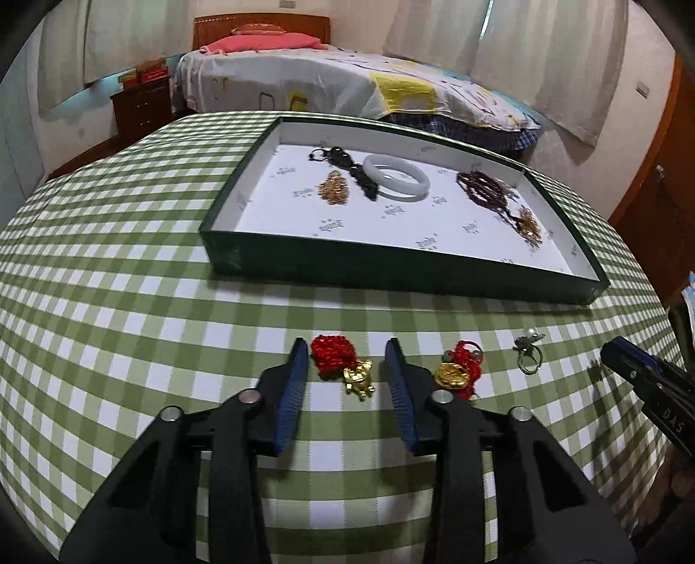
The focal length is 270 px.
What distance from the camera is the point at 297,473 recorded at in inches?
3.57

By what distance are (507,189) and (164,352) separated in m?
0.378

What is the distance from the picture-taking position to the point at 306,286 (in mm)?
155

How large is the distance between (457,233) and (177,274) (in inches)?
8.43

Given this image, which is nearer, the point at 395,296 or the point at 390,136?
the point at 395,296

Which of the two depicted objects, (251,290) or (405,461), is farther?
(251,290)

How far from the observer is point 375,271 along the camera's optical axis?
148mm

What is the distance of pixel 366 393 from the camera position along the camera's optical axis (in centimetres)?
11.8

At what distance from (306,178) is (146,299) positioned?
169 mm

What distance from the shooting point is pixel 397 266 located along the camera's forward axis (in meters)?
0.144

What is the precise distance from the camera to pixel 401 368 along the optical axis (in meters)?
0.095

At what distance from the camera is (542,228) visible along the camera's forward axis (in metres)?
0.254

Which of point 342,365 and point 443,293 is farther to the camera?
point 443,293

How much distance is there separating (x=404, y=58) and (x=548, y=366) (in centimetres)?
221.5

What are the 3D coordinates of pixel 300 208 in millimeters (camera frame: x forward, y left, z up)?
(200, 36, 56)

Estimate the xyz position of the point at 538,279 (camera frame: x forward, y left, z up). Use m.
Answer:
(0.151, -0.132, 0.001)

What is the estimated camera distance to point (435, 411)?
0.238 feet

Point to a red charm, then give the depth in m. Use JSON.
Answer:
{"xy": [337, 358], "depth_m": 0.119}
